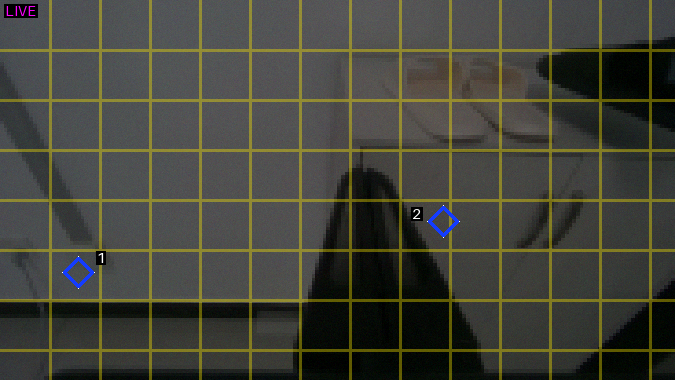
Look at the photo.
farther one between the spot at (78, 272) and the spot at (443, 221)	The spot at (78, 272)
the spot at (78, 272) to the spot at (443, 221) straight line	65.2 cm
